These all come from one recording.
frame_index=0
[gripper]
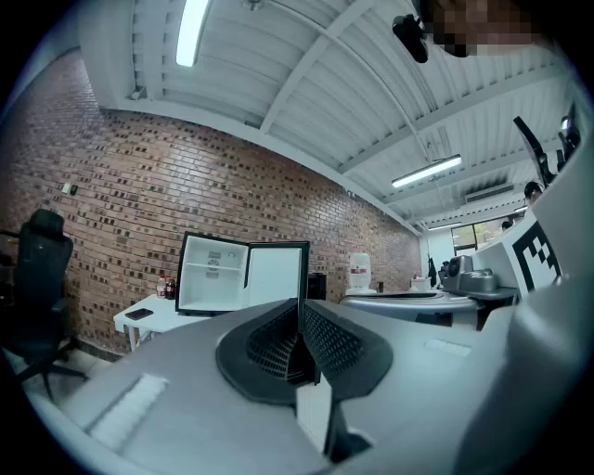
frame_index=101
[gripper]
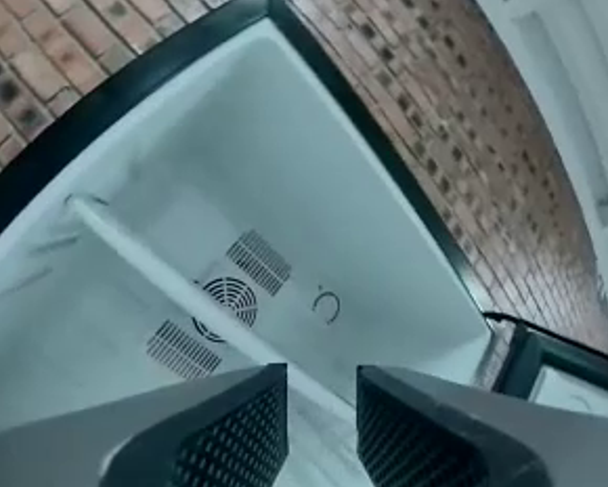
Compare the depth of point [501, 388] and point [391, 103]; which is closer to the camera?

Point [501, 388]

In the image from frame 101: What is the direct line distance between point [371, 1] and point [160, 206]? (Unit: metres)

0.79 metres

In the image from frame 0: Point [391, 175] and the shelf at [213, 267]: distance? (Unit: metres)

3.20 metres

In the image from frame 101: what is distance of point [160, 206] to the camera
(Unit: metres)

0.33 metres

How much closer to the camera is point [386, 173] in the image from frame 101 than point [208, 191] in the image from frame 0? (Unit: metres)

0.88 metres

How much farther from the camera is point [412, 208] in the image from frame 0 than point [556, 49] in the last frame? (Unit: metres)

2.32 metres

